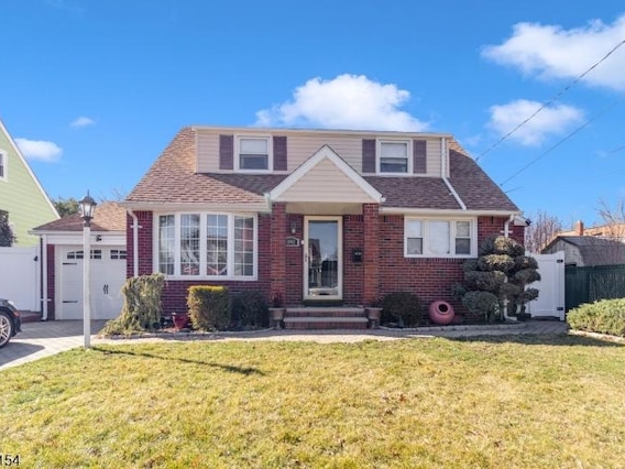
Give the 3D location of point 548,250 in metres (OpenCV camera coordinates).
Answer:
(11.92, 0.80, 21.81)

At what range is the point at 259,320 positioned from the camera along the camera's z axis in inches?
407

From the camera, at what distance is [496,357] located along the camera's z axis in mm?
7035

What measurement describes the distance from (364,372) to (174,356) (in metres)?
3.18

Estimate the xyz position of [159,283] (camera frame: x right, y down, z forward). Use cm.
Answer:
(-351, 112, 991)

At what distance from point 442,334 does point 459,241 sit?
11.1ft

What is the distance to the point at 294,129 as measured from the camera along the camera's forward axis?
12.7 meters

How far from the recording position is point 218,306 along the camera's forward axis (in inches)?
387

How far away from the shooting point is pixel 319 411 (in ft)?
15.0

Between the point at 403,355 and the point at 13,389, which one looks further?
the point at 403,355

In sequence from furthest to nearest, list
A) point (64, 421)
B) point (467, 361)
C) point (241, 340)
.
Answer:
1. point (241, 340)
2. point (467, 361)
3. point (64, 421)

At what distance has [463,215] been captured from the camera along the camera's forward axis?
11723 millimetres

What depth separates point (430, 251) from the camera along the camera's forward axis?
11.8m

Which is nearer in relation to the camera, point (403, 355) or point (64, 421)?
point (64, 421)

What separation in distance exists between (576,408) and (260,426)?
343 cm

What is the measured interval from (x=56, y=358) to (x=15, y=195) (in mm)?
13563

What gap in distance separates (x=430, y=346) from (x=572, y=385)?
2635 millimetres

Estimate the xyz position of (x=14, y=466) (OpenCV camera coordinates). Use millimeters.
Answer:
(-2415, 1879, 3519)

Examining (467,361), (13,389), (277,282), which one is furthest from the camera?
(277,282)

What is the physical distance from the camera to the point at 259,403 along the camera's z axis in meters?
4.76

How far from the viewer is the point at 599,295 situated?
12228 mm

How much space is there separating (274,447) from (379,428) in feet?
3.45

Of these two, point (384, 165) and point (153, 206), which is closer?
point (153, 206)
